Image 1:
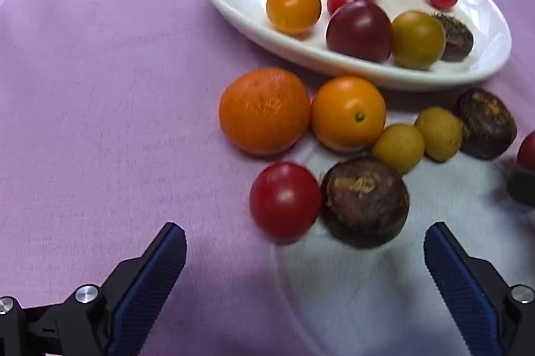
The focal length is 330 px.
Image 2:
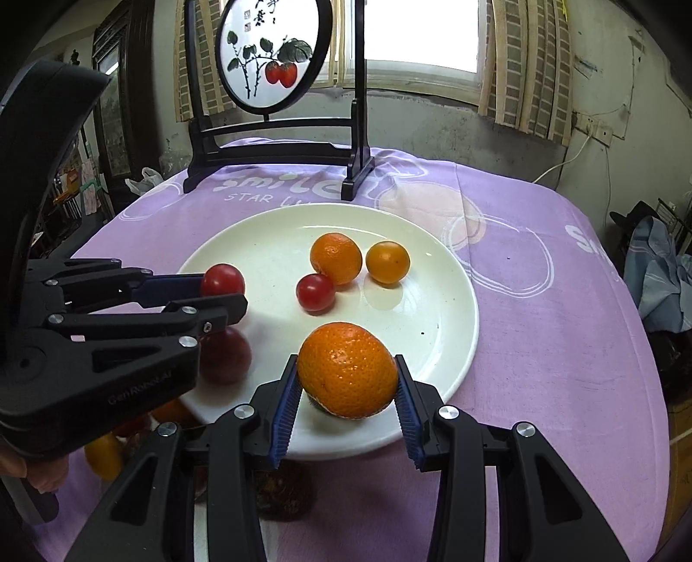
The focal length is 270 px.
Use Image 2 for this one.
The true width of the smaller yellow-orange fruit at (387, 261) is 3.9cm.
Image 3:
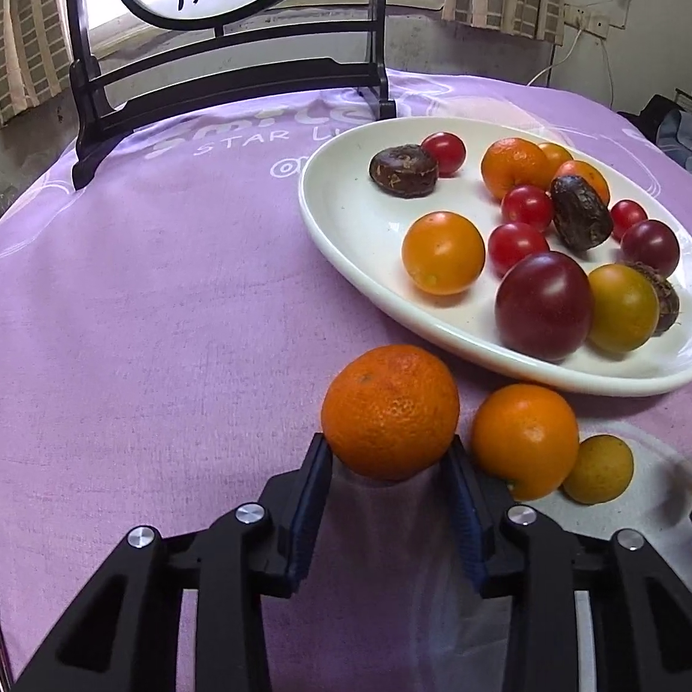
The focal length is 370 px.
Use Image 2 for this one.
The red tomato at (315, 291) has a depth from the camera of 20.3cm.
